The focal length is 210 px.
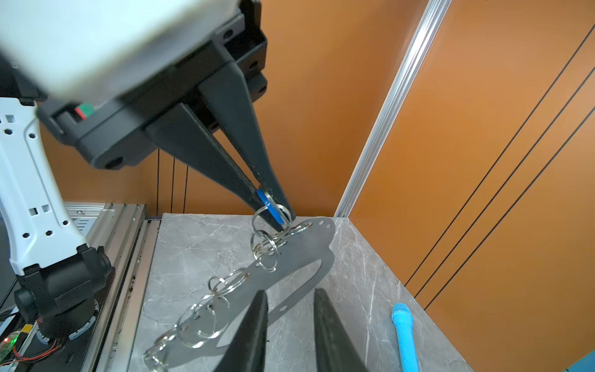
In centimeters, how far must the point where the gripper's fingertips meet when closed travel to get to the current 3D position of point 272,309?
42.0

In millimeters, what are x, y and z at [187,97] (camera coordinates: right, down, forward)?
(-44, -33, 89)

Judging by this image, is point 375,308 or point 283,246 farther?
point 375,308

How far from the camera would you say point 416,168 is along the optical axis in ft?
2.17

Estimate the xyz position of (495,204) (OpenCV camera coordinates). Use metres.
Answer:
(0.482, 0.055, 0.489)

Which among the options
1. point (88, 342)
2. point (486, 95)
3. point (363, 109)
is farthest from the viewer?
point (363, 109)

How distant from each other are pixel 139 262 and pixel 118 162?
511 millimetres

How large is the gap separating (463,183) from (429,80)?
316 mm

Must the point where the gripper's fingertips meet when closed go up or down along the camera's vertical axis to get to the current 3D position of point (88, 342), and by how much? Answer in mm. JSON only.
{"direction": "down", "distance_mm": 192}

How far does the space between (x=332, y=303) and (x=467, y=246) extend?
0.37 m

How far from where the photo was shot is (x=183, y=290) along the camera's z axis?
44.4 centimetres

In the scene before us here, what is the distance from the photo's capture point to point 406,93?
2.343 feet

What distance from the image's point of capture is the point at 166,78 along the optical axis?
0.280 feet

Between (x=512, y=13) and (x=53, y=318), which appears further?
(x=512, y=13)

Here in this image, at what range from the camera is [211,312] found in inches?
4.99

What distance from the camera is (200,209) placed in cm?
68.5

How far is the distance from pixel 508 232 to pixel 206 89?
66.0 cm

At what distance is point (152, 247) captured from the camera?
20.48 inches

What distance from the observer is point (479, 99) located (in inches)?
20.94

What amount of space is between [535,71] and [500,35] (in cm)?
12.6

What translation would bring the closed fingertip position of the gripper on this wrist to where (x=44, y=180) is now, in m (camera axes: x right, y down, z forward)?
(-0.312, -0.049, 0.171)

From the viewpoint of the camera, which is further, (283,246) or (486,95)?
(486,95)

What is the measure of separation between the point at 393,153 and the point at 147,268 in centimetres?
79.1

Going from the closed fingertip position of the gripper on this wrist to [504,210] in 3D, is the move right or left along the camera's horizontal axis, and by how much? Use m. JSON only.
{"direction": "right", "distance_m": 0.488}

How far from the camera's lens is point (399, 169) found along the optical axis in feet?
2.34

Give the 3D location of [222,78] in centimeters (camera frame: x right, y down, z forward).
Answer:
(-2.9, -4.1, 9.0)

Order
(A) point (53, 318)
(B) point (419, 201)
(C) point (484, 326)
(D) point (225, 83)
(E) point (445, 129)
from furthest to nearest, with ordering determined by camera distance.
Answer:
(B) point (419, 201)
(E) point (445, 129)
(C) point (484, 326)
(A) point (53, 318)
(D) point (225, 83)
